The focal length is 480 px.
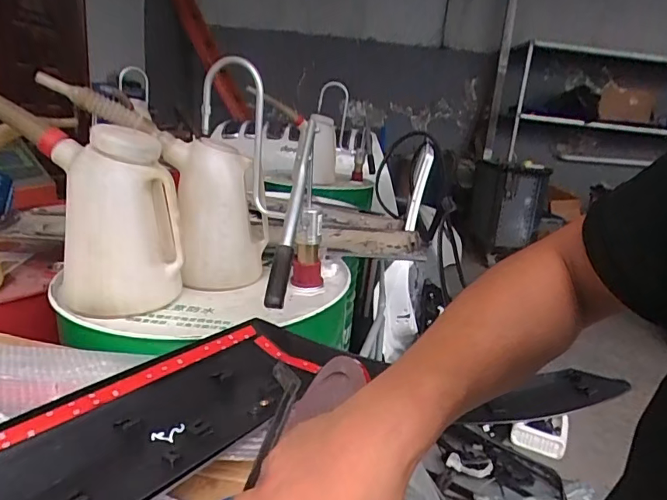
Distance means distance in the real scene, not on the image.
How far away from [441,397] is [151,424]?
374mm

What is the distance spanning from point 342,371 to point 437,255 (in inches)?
72.11

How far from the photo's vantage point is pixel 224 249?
928 mm

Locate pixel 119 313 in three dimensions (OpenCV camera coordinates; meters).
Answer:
(-0.357, 0.106, 0.800)

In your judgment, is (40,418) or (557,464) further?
(557,464)

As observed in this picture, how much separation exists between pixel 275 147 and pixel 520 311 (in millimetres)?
2515

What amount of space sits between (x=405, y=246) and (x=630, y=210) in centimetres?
84.8

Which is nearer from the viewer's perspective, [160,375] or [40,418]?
[40,418]

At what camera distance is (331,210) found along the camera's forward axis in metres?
1.583

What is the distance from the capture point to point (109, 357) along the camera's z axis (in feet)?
2.271

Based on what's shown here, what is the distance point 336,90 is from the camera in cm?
267.1

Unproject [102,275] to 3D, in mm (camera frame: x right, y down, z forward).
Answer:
(-369, 40, 766)

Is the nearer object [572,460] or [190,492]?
[190,492]

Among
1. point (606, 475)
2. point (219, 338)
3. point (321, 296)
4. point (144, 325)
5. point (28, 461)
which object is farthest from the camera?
point (606, 475)

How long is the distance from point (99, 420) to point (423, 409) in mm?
388

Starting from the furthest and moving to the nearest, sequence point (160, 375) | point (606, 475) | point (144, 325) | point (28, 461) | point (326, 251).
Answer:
point (606, 475)
point (326, 251)
point (144, 325)
point (160, 375)
point (28, 461)

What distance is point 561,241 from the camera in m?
0.372

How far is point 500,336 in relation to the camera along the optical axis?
0.319m

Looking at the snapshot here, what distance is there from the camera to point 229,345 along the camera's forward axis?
654 millimetres

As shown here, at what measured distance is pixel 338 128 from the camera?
270.6cm

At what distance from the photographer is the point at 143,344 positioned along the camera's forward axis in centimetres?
72.1

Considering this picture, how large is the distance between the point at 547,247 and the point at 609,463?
2.029 metres

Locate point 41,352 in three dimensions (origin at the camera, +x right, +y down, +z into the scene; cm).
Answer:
(-42.4, 14.9, 69.4)
